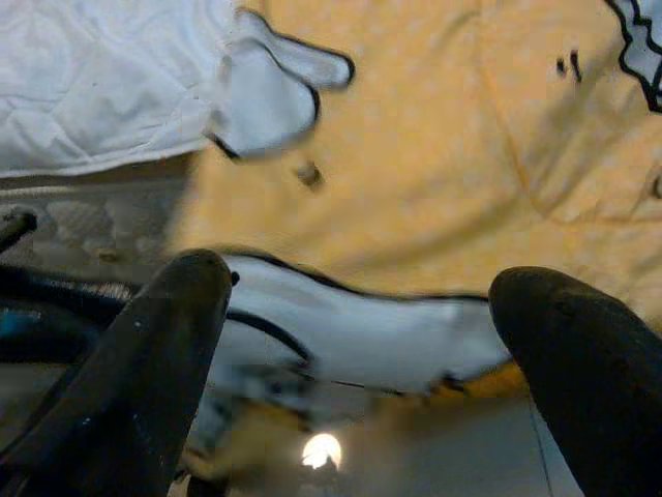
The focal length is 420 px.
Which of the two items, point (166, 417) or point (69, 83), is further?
point (69, 83)

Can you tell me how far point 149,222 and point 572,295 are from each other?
0.48 m

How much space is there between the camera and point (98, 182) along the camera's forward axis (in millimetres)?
424

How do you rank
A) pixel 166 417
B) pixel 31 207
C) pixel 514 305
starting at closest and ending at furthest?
pixel 166 417 < pixel 514 305 < pixel 31 207

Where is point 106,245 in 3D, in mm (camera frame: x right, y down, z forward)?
(-286, -1, 536)

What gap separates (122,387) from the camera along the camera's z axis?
0.06 meters

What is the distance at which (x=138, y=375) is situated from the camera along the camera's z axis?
0.200ft

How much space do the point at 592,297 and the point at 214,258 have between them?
0.08 meters

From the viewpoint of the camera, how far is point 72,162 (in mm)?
413

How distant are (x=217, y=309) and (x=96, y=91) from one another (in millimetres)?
417

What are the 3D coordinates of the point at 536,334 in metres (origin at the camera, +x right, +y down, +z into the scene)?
(0.042, 0.018, 0.085)

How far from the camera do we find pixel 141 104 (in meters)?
0.40

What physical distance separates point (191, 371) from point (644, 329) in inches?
3.08

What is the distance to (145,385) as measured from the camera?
2.46 inches

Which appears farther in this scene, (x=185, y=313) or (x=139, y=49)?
(x=139, y=49)

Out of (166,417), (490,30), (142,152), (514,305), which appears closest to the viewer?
(166,417)

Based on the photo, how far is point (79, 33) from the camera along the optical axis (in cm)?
44.9

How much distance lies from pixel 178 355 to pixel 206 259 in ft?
0.10

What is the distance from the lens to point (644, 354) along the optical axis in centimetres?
6.3

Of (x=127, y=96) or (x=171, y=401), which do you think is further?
(x=127, y=96)

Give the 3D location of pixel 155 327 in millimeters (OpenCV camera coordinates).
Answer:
(-28, 13, 68)

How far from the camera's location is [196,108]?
39.1 centimetres

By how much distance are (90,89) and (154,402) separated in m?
0.45
